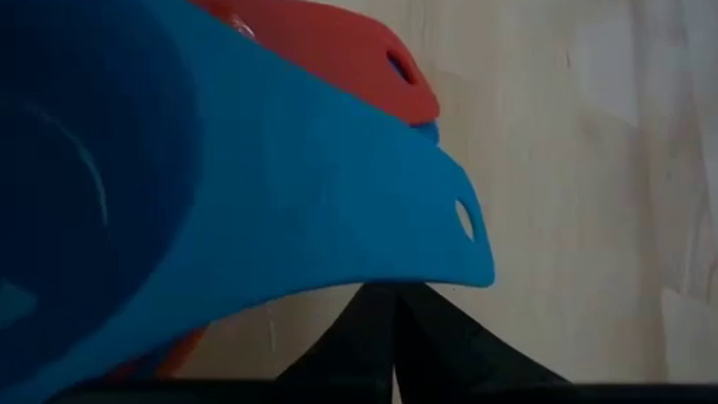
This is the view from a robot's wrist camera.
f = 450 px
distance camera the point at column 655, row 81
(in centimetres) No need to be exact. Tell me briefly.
About 25 centimetres from the camera.
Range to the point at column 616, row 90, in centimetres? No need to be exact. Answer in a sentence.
It's 23 centimetres away.
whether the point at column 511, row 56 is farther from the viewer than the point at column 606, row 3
No.
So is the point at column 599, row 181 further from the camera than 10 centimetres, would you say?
Yes.
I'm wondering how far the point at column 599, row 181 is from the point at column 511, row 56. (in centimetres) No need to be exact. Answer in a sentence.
I'd say 7 centimetres.
